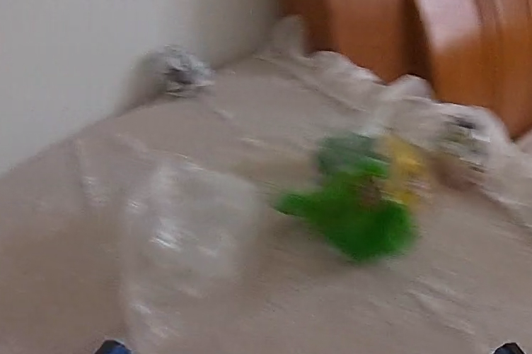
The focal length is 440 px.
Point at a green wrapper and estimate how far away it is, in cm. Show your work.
Pixel: (354, 220)
Edges: (329, 176), (366, 262)
Size in the image = √((366 - 329)² + (262 - 176)²) = 94 px
Physical size ≈ 6.4 cm
Distance from the camera = focal length · physical size / size in the image = 440 · 6.4 / 94 = 30.0 cm
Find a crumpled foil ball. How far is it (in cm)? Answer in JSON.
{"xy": [177, 71], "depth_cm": 47.8}
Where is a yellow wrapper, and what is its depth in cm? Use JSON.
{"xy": [407, 163], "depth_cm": 32.2}
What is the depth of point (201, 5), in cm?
48.2
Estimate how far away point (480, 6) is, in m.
0.600
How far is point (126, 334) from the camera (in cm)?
28.1
